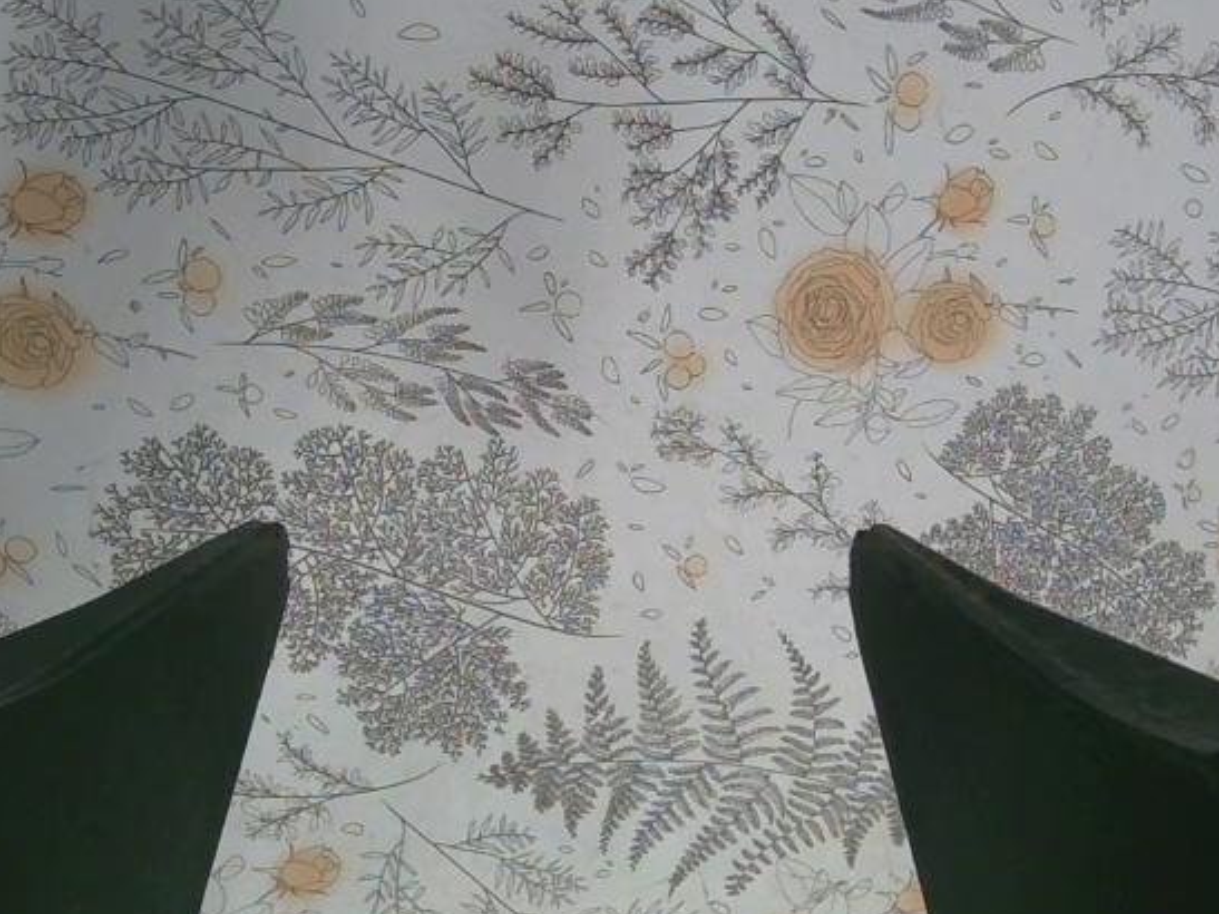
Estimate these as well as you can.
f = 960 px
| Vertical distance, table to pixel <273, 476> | 0.000 metres |
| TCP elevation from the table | 0.148 metres |
